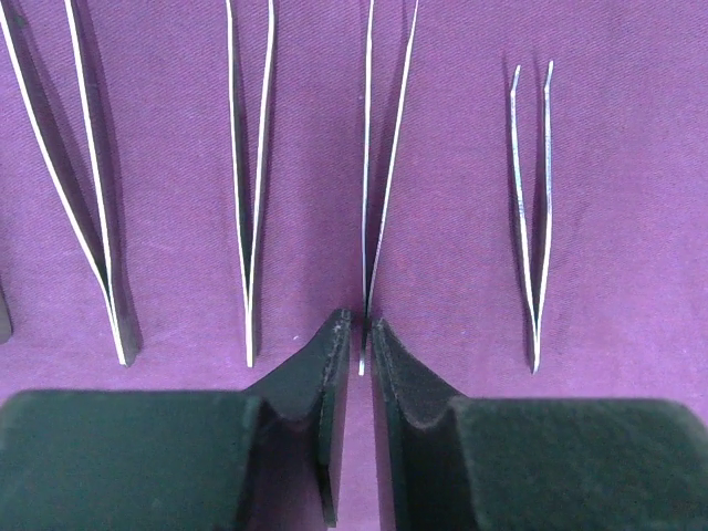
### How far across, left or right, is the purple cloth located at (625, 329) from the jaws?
right: 9.4 centimetres

